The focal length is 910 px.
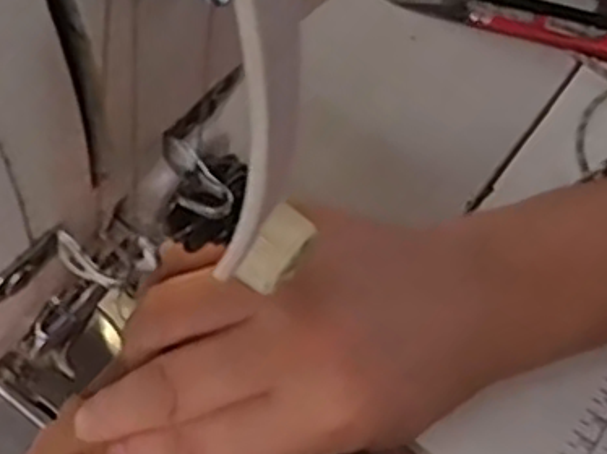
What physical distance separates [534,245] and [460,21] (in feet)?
0.496

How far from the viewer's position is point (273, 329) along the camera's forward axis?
253mm

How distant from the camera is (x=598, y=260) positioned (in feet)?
0.971

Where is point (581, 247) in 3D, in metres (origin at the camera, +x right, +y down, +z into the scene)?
(0.088, 0.006, 0.299)

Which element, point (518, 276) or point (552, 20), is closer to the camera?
point (518, 276)

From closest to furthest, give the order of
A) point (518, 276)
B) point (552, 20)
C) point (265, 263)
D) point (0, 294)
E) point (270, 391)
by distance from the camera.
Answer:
1. point (0, 294)
2. point (265, 263)
3. point (270, 391)
4. point (518, 276)
5. point (552, 20)

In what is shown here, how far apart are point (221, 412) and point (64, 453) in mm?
70

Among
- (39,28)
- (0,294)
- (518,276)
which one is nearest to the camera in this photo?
(39,28)

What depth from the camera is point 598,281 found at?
293 millimetres

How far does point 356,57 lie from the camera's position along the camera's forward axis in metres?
0.398

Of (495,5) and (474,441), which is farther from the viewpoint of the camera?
(495,5)

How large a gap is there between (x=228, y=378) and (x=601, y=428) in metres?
0.147

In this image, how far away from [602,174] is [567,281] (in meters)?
0.057

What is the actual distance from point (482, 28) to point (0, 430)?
0.874 ft

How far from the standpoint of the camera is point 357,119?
38.9 centimetres

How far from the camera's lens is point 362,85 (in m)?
0.393

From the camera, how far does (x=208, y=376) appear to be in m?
0.258

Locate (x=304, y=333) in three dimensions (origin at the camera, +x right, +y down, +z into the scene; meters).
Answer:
(0.000, 0.029, 0.252)

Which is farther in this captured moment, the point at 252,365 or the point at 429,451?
the point at 429,451

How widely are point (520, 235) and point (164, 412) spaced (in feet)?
0.419

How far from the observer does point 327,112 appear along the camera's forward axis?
1.253 ft

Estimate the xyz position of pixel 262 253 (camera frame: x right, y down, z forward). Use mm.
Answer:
(-9, 6, 201)

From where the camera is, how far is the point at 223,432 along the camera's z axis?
0.258 metres
